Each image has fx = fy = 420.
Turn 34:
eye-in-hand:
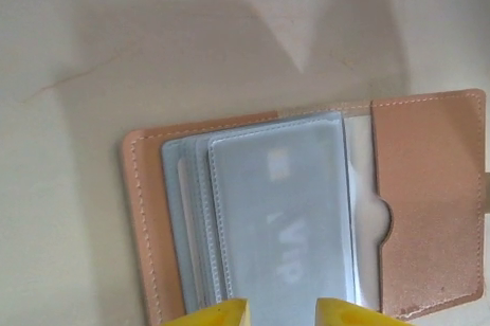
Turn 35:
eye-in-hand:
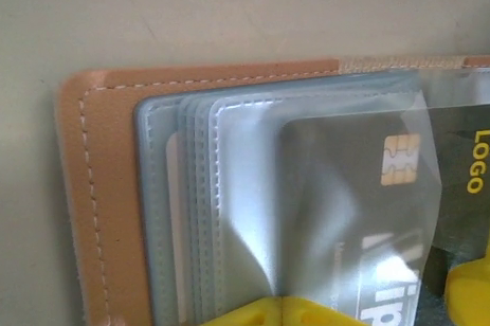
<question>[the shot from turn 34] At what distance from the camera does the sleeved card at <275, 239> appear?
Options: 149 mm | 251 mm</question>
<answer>149 mm</answer>
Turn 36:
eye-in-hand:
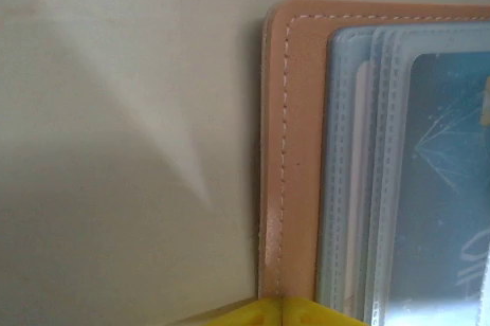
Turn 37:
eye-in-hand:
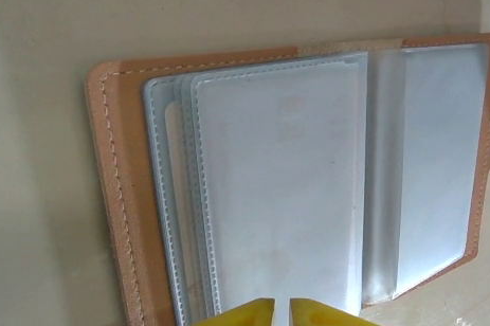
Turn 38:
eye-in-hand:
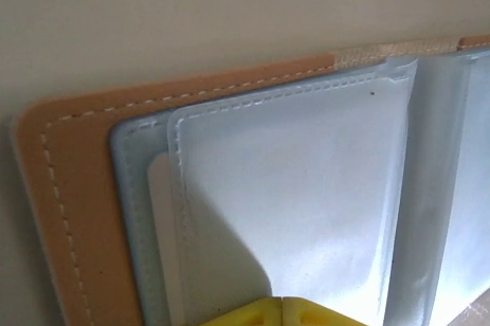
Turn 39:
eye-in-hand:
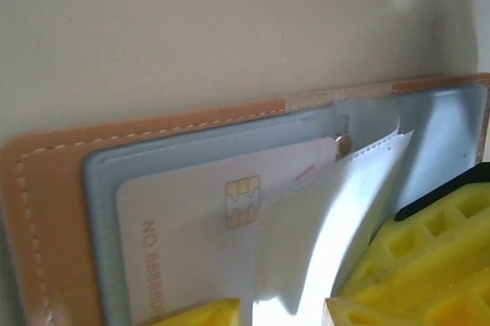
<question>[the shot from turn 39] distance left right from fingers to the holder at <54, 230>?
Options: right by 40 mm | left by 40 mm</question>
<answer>left by 40 mm</answer>
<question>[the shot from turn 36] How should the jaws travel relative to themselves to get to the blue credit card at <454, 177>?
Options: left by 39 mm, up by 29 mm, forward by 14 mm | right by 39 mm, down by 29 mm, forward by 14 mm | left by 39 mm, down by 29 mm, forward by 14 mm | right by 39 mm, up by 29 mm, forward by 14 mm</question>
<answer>right by 39 mm, up by 29 mm, forward by 14 mm</answer>
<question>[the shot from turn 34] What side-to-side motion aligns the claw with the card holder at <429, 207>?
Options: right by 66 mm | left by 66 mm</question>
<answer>right by 66 mm</answer>
